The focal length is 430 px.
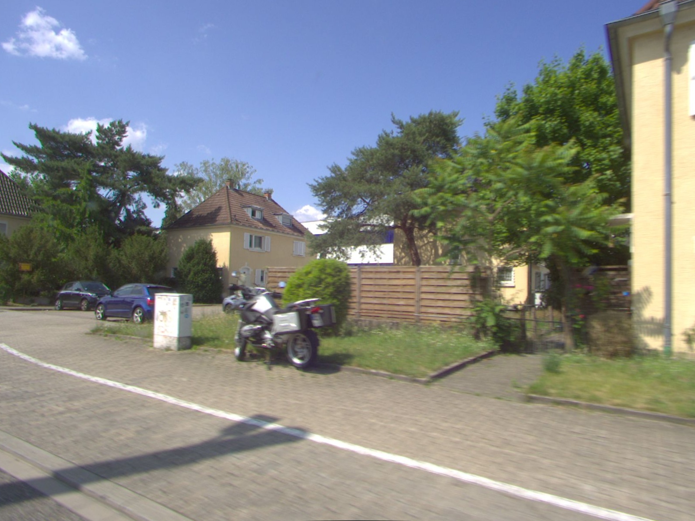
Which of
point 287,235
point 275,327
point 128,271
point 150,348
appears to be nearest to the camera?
point 275,327

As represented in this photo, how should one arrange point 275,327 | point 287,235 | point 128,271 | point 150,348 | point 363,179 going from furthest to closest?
point 287,235, point 128,271, point 363,179, point 150,348, point 275,327

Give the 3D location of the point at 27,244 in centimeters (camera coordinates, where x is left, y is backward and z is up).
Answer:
(1820, -2467, 89)

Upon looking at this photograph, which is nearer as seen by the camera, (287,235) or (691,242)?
(691,242)

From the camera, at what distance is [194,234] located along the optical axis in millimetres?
38076

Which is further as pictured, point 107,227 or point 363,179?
point 107,227

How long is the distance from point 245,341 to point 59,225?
28.8m

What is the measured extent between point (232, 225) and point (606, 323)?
31734 mm

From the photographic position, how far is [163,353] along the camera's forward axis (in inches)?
329

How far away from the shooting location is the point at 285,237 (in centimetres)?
4152

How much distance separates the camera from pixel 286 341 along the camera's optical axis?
6.83 m

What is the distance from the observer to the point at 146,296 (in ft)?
47.8

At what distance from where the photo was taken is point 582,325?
8071mm

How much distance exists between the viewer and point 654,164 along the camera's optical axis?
26.4ft

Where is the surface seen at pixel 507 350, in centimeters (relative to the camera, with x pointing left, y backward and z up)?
(-355, -935, -192)

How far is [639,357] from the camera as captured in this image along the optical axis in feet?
25.6

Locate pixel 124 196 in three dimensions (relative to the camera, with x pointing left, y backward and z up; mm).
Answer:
(19445, -37814, 5383)

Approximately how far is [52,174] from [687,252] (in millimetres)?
41191

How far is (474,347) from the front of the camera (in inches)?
314

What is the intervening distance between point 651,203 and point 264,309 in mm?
7457

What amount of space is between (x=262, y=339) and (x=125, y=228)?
34.1 metres

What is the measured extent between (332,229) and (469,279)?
14160 millimetres

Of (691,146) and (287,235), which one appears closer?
(691,146)
